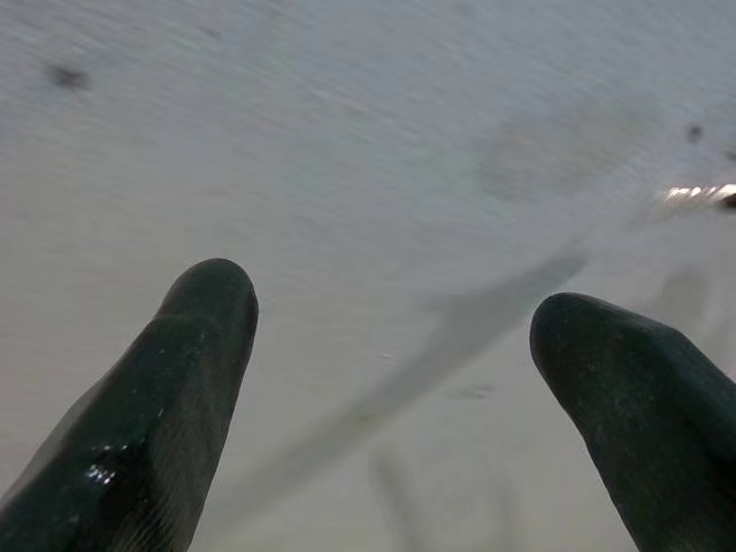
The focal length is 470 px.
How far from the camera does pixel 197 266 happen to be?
0.097 meters

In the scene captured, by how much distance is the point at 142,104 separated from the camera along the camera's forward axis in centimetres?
13.5

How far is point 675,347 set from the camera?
2.80 inches

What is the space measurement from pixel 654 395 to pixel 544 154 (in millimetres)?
128

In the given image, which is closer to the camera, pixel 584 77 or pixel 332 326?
pixel 584 77

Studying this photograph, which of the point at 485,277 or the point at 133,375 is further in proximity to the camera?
the point at 485,277

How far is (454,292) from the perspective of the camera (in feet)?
0.713

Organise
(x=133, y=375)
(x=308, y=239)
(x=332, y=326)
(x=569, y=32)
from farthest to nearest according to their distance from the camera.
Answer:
(x=332, y=326), (x=308, y=239), (x=569, y=32), (x=133, y=375)

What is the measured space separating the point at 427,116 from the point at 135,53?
88mm

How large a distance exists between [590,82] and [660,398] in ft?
0.427

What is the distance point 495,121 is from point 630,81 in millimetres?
51

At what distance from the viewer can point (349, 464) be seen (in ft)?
1.013

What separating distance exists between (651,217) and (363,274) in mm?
136

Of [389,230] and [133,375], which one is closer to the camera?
[133,375]

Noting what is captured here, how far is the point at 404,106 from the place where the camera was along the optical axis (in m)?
0.150

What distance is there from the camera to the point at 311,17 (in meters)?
0.129

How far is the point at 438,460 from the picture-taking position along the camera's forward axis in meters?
0.338

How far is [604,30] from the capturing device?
5.83 inches

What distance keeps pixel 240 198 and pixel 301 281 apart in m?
0.045

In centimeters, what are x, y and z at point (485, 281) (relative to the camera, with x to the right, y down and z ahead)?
(5.4, 0.4, 21.7)

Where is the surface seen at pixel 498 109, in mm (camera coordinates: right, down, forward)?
(44, -56, 158)

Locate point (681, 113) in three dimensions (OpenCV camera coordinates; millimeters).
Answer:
(120, -61, 178)

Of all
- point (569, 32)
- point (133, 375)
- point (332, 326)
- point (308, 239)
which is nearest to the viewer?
point (133, 375)
